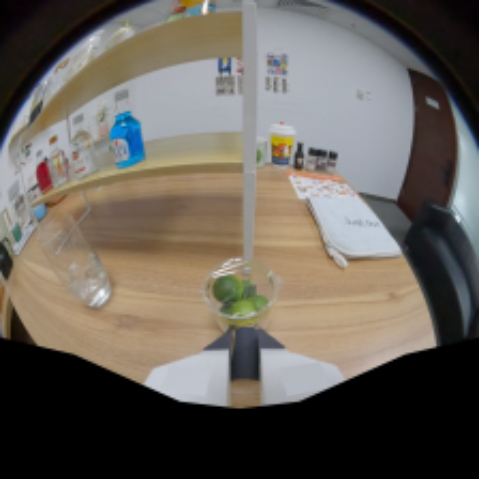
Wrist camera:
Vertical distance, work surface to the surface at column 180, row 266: 0 centimeters
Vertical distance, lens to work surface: 21 centimeters
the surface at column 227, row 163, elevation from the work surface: 16 centimeters
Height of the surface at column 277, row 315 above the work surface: 0 centimeters
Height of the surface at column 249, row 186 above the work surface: 14 centimeters
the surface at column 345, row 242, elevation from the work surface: 2 centimeters
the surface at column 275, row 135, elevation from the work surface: 11 centimeters
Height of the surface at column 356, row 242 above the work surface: 2 centimeters
